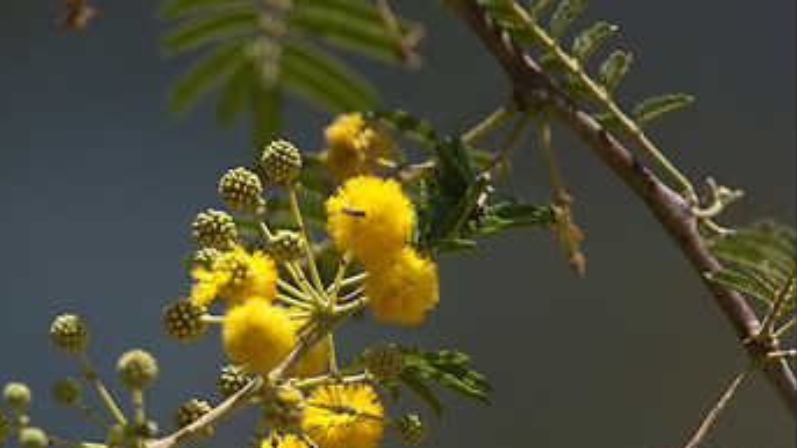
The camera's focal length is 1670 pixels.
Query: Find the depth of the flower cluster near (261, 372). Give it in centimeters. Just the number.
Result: 20.1
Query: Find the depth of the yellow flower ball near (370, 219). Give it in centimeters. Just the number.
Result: 20.8
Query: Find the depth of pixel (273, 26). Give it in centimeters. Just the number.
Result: 26.1
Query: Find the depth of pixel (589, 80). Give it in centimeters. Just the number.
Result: 24.2
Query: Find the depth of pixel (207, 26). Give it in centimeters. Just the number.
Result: 26.1
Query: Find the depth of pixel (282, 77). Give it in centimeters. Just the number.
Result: 26.4
